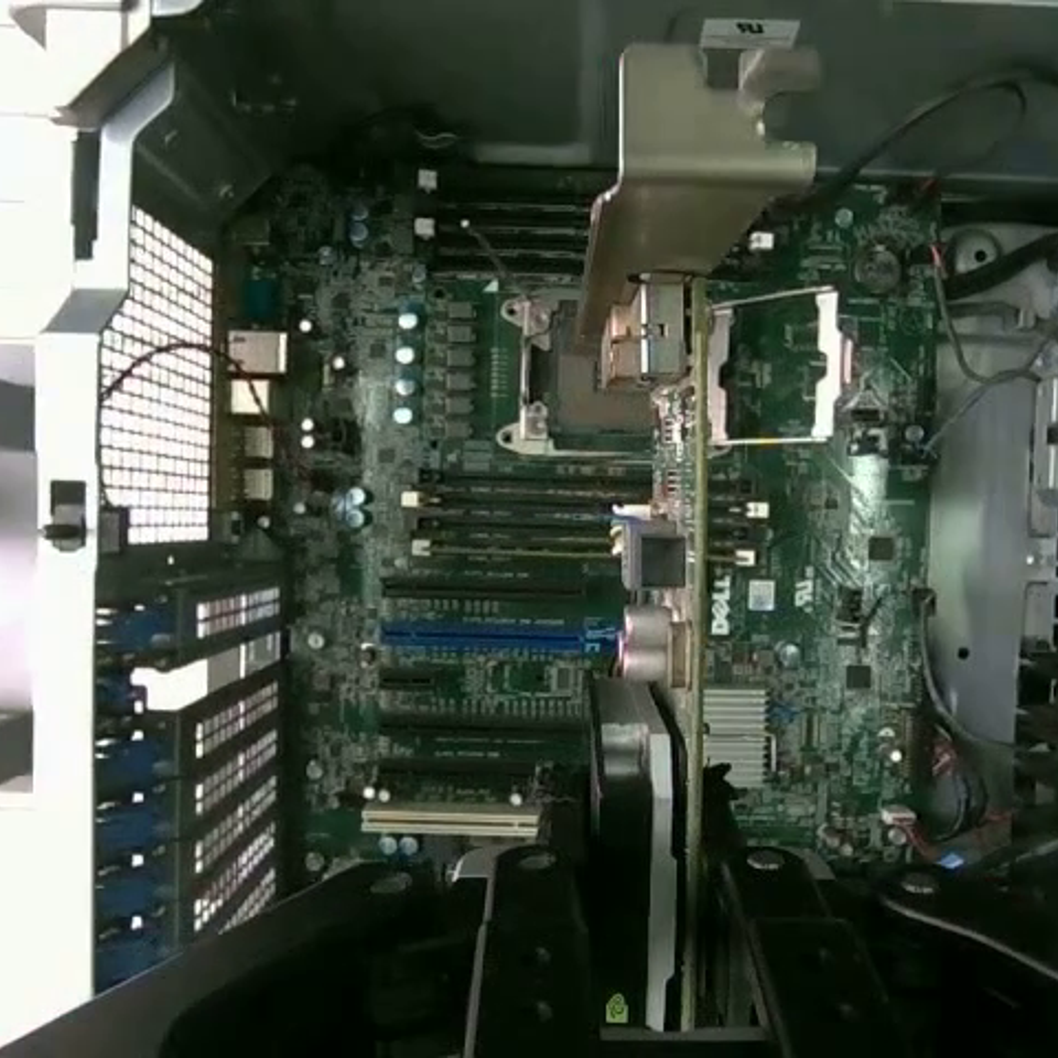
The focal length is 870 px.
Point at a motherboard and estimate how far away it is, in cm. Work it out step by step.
Position in the image: (444, 472)
Endpoints: (258, 524), (926, 524)
Span in pixels = 926 - 258 = 668 px
Physical span ≈ 29.6 cm
Depth = focal length · physical span / span in pixels = 870 · 29.6 / 668 = 38.6 cm
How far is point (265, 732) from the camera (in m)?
0.36
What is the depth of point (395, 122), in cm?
34.8
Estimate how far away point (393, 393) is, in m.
0.38
